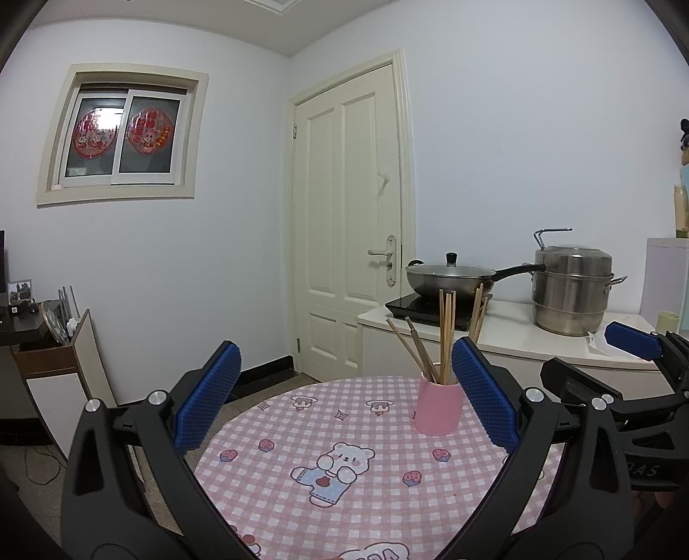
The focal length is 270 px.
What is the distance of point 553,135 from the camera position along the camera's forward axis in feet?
2.389

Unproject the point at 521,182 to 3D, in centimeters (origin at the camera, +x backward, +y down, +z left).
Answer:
(-86.2, -33.5, -69.8)

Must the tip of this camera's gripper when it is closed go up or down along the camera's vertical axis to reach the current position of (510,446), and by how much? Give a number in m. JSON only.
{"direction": "down", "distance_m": 0.022}

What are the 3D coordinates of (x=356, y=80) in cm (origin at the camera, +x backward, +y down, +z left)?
(-133.1, -112.0, -6.1)

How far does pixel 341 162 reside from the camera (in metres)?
1.473

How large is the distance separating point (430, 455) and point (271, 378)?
169.8 centimetres

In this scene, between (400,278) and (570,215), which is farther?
(400,278)

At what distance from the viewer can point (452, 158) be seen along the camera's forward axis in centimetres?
104.8

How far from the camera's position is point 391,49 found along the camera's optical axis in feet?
3.751

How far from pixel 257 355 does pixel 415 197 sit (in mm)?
1464

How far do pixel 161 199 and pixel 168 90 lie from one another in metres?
0.775

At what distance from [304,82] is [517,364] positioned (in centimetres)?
207.7

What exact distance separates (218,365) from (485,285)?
0.795 meters

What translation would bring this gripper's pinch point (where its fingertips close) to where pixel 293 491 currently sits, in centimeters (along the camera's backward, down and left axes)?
(-12.3, 26.5, 7.0)

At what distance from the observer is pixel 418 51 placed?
104.1 cm

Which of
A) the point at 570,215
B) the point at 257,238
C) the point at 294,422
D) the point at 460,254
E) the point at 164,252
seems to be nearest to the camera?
the point at 294,422

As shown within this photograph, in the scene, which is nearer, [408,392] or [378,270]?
[408,392]

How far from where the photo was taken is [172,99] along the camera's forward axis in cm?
119.4

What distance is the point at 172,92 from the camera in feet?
3.866

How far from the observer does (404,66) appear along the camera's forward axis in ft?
3.646

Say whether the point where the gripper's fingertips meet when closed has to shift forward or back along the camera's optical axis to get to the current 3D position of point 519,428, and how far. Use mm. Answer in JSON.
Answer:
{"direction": "back", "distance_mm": 73}

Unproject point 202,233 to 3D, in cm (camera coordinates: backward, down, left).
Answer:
(-142.2, -19.4, 86.4)

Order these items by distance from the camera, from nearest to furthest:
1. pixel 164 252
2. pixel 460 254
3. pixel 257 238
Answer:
pixel 460 254 < pixel 164 252 < pixel 257 238

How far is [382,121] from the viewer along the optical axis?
1.256m

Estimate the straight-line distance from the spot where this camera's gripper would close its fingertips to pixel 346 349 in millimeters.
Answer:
1534

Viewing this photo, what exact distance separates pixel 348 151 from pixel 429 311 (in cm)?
107.1

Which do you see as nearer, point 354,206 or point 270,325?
point 354,206
